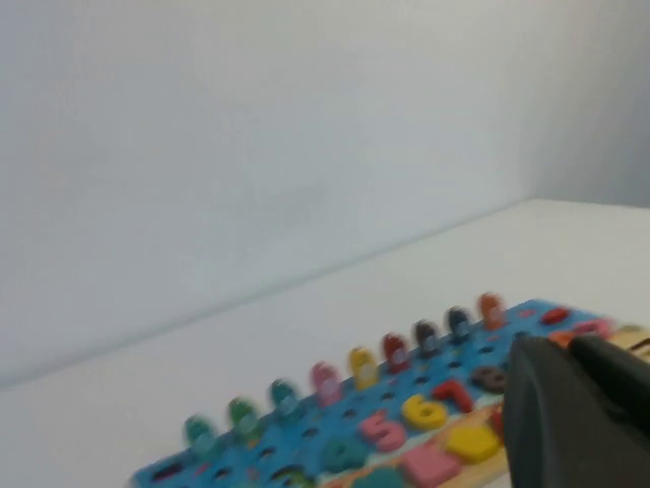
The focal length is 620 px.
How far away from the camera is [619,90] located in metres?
1.232

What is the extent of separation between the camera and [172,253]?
0.810m

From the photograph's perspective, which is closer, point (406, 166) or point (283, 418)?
point (283, 418)

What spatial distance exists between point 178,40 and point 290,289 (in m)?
0.366

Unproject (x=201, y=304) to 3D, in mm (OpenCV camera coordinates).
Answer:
(-171, 75, 844)

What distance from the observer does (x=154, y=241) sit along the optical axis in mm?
794

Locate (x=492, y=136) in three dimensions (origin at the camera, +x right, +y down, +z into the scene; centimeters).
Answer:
(28.6, -19.6, 107.4)

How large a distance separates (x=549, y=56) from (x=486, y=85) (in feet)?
0.531

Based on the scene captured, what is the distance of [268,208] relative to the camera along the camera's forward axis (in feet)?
2.859

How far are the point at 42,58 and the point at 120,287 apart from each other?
281mm

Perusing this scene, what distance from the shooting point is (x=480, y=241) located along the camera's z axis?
94.0 centimetres

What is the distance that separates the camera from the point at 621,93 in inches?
48.64

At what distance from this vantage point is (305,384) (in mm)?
602

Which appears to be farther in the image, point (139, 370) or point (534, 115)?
point (534, 115)

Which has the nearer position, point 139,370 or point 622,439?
point 622,439

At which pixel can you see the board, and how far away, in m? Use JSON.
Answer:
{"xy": [254, 456], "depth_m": 0.481}

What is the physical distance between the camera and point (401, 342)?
582 mm

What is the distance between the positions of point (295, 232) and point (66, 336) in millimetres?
332
